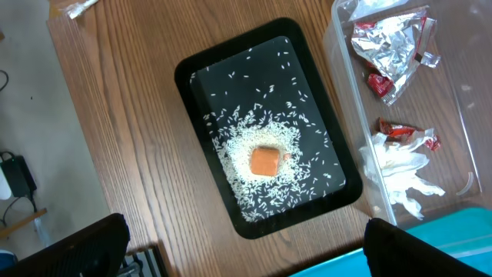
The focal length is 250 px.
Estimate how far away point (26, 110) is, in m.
1.282
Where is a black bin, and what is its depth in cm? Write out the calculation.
Location: (181, 77)
Edges: (231, 39), (304, 221)
Size in pixels = √((304 - 231)² + (221 - 39)²) = 196 px
True size ≈ 29.2 cm
Distance = focal length · true size / size in pixels = 250 · 29.2 / 196 = 37.2 cm
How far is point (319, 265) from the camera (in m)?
0.373
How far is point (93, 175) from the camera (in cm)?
125.7
